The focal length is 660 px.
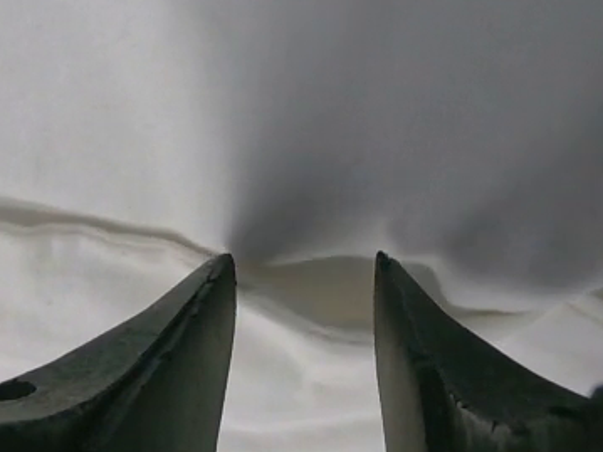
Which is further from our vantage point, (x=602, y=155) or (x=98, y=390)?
(x=602, y=155)

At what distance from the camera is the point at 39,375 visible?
0.282 ft

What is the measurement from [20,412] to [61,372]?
1.9 centimetres

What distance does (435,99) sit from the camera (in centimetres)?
11.8

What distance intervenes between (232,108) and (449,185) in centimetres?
4.6

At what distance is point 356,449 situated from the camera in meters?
0.232

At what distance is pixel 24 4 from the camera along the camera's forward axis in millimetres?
109

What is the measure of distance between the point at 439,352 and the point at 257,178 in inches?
2.31

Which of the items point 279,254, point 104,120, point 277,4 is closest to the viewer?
point 277,4

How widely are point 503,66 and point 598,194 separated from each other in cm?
3.9

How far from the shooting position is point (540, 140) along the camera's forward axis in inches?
4.84

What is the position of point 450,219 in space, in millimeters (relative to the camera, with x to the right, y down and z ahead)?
(32, -2, 140)

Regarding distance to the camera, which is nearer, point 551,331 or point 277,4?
point 277,4

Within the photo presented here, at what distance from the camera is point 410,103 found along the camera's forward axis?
0.119 m

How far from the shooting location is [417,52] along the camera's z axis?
0.111m

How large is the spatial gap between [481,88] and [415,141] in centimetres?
1.7

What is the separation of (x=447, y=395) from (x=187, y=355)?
0.044 metres

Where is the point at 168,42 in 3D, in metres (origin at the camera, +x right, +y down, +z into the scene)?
(-0.023, -0.032, 0.113)

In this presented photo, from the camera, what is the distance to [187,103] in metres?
0.122

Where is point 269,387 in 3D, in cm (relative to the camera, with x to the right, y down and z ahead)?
(-0.9, 4.7, 19.7)

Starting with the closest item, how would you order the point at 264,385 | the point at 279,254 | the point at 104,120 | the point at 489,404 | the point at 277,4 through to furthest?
the point at 489,404 < the point at 277,4 < the point at 104,120 < the point at 279,254 < the point at 264,385

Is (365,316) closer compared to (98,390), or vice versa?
(98,390)

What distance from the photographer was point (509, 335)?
16.5cm
